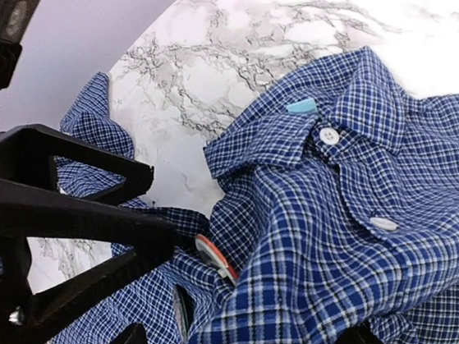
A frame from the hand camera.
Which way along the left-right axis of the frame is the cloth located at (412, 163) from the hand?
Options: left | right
right
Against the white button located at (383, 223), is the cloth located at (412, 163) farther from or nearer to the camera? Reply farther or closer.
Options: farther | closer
farther
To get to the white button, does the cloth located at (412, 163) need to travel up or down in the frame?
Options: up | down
down
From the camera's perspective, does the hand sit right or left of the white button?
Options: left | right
left
